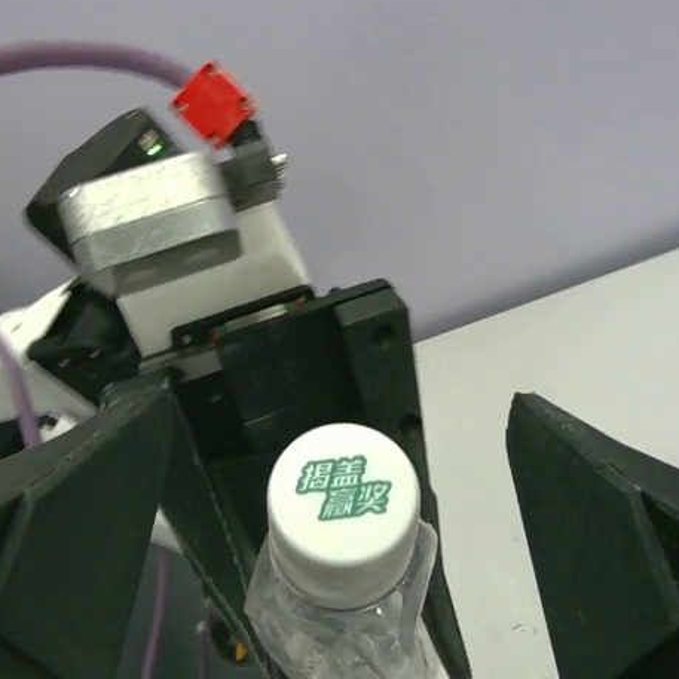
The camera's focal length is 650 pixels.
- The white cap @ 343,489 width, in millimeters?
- 28 mm
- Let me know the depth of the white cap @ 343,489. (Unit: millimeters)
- 125 mm
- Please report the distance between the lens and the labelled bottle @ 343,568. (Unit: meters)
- 0.118 m
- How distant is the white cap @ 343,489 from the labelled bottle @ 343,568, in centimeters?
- 1.4 cm
